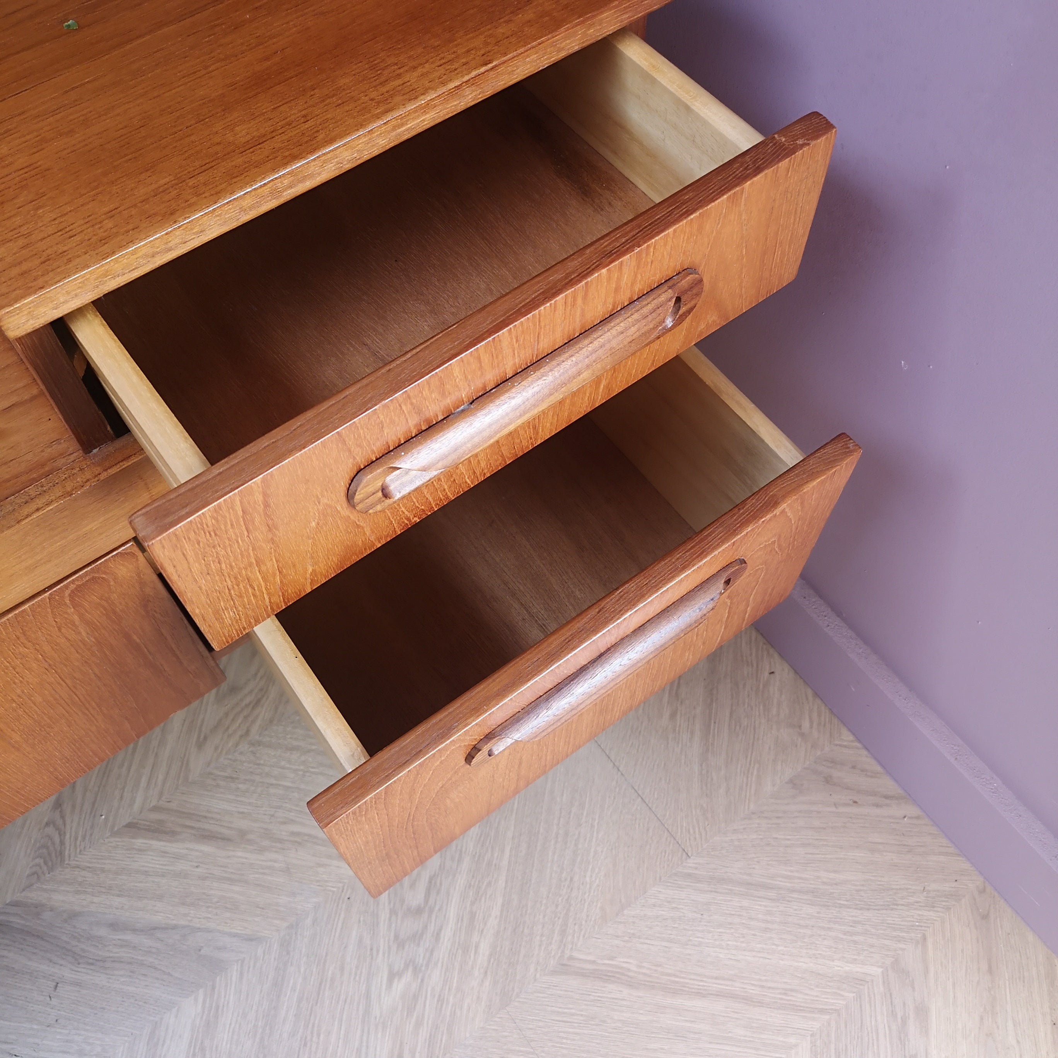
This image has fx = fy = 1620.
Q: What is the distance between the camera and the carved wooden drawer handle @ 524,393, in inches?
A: 33.8 inches
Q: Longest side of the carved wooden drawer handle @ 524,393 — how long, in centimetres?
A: 21.7 centimetres
